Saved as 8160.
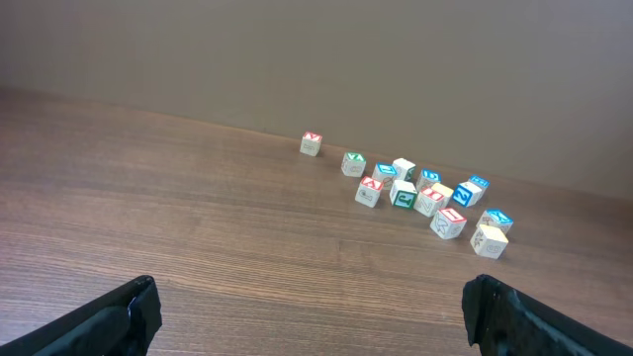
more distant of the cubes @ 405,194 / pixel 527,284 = cubes @ 405,194
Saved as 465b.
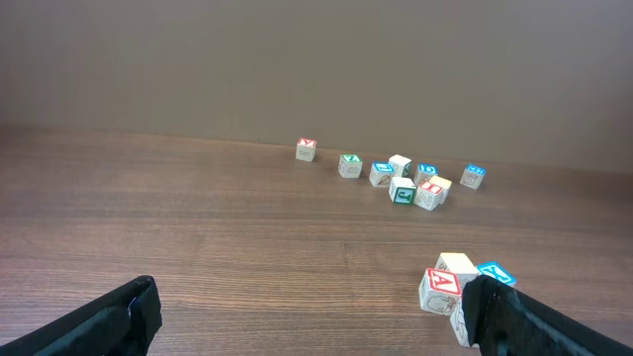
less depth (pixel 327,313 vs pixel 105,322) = pixel 105,322
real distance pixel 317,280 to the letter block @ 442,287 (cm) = 12.0
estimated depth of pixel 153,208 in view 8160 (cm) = 36.6
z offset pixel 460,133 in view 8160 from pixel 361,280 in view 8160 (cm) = 28.5
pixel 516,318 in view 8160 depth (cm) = 7.4
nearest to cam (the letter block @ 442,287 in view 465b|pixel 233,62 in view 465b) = letter block @ 442,287 in view 465b
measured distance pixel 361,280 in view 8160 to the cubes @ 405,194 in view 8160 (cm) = 18.1
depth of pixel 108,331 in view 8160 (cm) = 7.2
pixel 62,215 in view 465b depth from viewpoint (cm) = 36.7
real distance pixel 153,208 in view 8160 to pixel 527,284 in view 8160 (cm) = 45.3
